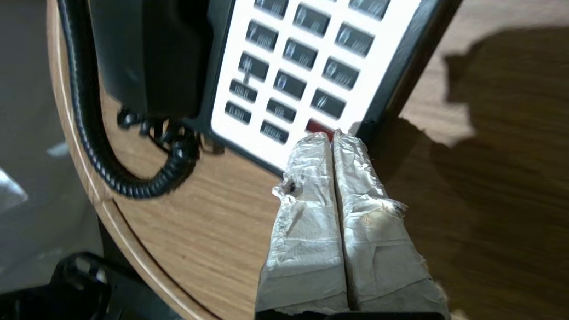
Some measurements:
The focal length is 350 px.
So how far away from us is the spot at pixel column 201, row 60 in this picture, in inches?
6.9 in
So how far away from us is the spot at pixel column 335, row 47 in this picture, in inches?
5.9 in
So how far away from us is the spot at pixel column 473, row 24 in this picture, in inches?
6.3 in
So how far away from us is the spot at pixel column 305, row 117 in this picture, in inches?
6.6 in
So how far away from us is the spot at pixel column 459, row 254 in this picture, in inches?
7.6 in
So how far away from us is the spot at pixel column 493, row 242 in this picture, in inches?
7.2 in
